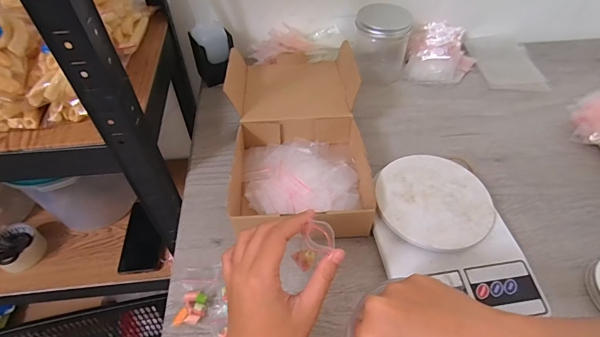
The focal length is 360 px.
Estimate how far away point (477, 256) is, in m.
0.395
